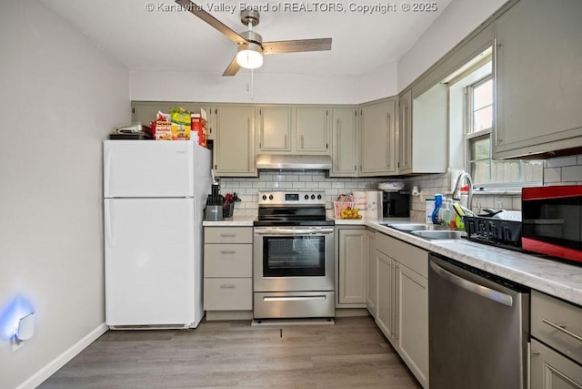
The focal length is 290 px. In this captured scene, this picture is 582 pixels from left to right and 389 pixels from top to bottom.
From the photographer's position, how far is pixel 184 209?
2504 millimetres

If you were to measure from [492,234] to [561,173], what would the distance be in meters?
0.48

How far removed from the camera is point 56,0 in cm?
194

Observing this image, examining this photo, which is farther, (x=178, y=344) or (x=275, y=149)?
(x=275, y=149)

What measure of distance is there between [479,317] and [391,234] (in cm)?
97

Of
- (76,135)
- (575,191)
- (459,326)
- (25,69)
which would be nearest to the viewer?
(575,191)

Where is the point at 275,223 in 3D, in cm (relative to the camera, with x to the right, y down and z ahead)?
(-14, 27, 273)

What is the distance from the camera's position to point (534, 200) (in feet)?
3.96

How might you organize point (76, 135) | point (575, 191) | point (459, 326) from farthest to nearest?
point (76, 135)
point (459, 326)
point (575, 191)

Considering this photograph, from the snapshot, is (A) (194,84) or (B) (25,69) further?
(A) (194,84)

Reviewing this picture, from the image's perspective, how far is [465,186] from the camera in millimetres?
2240

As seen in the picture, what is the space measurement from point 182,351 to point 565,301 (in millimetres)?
2335

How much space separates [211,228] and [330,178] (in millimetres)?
1482

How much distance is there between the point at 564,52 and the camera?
1148 mm

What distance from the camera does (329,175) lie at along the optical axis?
10.6 feet

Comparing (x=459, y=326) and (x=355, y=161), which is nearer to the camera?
(x=459, y=326)

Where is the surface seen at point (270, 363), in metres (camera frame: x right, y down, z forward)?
(-0.15, 1.20, 2.06)

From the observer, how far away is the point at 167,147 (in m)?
2.49

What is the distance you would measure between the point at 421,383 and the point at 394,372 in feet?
0.93

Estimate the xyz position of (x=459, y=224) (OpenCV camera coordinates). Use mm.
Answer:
(1211, 215, 2078)

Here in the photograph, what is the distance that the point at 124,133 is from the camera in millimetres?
2578

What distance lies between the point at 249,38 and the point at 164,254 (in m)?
1.85

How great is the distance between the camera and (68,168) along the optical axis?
2.13 metres
